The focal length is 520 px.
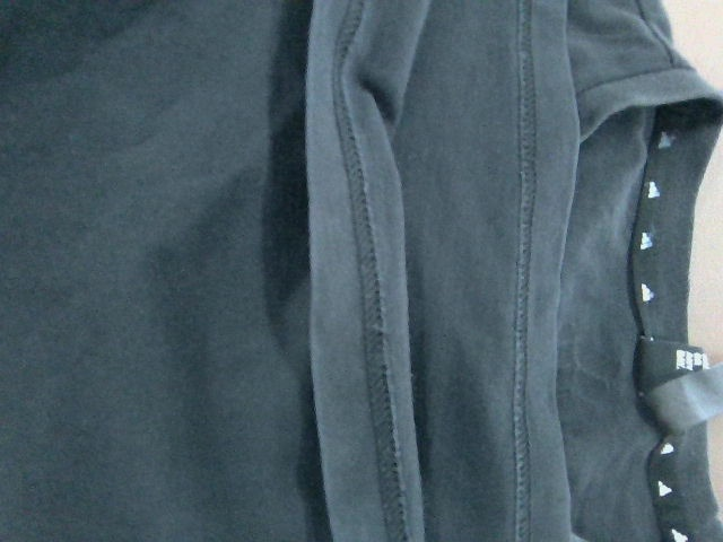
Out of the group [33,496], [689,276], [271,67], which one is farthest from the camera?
[689,276]

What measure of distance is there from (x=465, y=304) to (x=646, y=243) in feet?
0.265

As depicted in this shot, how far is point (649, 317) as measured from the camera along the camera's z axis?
0.196 m

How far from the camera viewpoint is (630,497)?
7.59 inches

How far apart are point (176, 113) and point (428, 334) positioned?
104 millimetres

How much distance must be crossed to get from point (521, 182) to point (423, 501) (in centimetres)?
11.3

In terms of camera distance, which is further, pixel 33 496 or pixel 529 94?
pixel 529 94

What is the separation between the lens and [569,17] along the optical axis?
0.194 meters

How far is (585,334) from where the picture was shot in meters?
0.190

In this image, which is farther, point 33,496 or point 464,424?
point 464,424

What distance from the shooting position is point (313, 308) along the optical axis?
154mm

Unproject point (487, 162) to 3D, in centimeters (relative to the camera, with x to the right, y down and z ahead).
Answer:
(4.3, -3.7, 18.1)

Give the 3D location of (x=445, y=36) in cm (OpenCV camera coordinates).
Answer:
(2.8, -8.0, 17.9)

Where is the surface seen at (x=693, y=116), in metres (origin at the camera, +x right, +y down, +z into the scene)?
(0.129, -0.060, 0.203)

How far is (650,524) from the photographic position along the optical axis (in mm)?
195

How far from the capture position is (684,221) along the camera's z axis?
0.662 ft

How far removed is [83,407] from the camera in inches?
5.61

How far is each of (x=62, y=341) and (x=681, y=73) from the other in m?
0.227

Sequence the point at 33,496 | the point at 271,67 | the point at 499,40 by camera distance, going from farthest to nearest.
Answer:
the point at 499,40 > the point at 271,67 > the point at 33,496

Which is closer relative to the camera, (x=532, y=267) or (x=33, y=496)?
(x=33, y=496)

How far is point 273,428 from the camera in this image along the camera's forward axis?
6.17 inches

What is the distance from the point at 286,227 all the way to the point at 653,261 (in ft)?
0.460

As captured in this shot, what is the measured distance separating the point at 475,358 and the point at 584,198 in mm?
72
